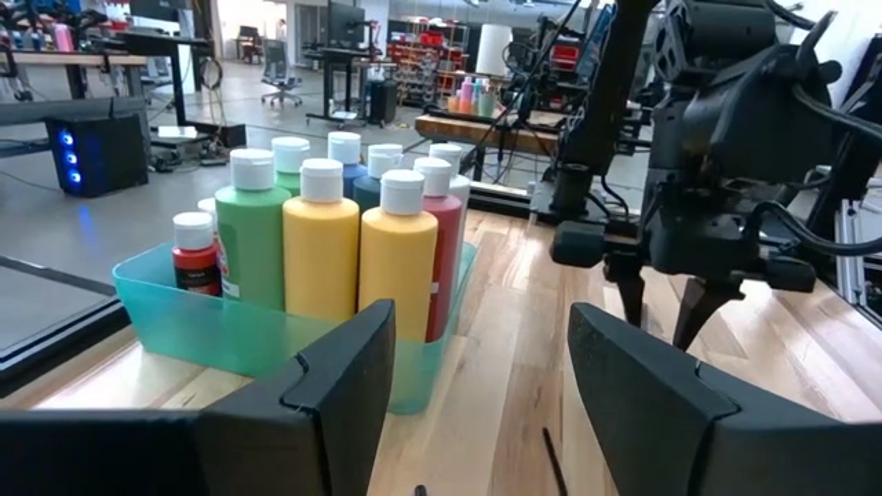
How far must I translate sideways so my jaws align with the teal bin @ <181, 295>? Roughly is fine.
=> Left 0.20 meters
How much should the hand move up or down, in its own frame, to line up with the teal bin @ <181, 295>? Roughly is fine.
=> Down 0.08 meters
